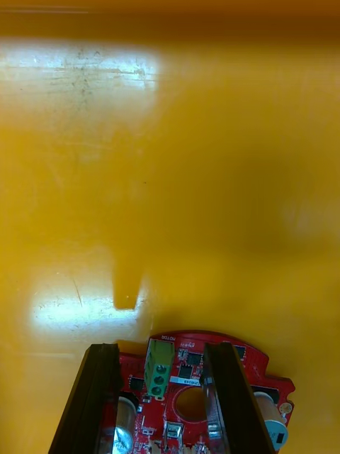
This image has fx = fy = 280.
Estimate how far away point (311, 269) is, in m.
0.108
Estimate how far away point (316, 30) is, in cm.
8.0
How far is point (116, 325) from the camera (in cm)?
12.0
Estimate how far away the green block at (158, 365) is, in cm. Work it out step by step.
Real size ≈ 2.3 cm
Opposite edges: (152, 396), (163, 341)
Apparent size = √((163 - 152)² + (396 - 341)²) = 56 px
Distance from the camera = focal length × real size / apparent size = 280 × 2.3 / 56 = 11.5 cm
